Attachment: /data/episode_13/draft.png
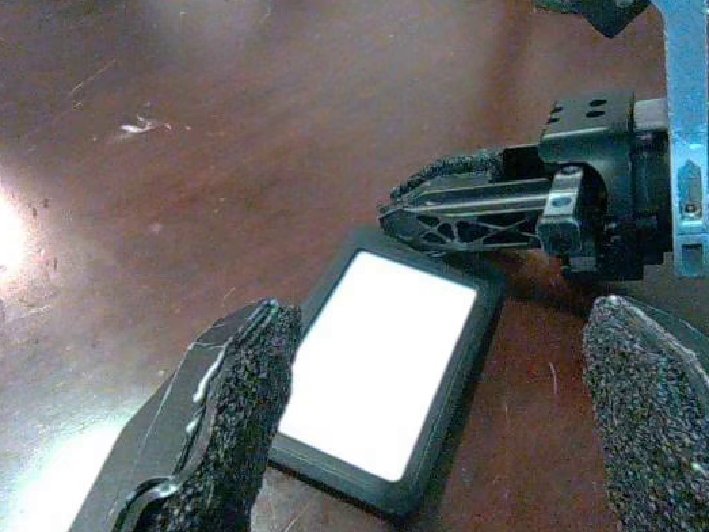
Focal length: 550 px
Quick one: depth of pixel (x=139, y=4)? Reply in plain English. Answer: 35.7 cm, roughly.
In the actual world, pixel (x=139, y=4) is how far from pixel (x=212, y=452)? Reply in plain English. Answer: About 36.5 cm, straight-line.
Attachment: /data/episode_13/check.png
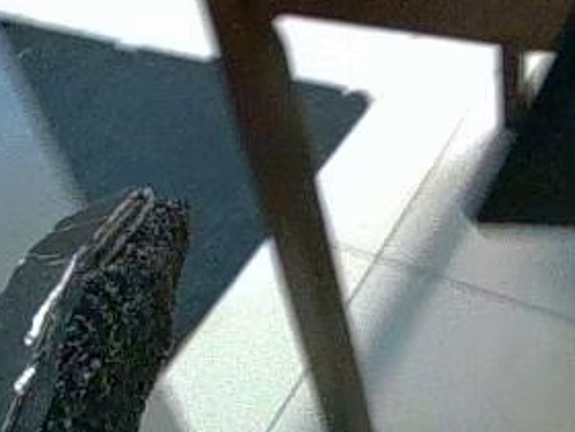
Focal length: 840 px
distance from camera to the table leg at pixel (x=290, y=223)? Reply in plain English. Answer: Close to 68.8 cm.
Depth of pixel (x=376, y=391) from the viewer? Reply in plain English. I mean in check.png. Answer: 98.4 cm.
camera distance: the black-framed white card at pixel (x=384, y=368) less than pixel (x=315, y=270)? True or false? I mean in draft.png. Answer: True
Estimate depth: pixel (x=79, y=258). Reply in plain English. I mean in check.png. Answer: That's 9.0 cm.
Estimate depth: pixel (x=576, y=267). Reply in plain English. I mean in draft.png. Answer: About 18.1 cm from the camera.
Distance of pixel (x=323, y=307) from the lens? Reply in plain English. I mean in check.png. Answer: The depth is 75.8 cm.
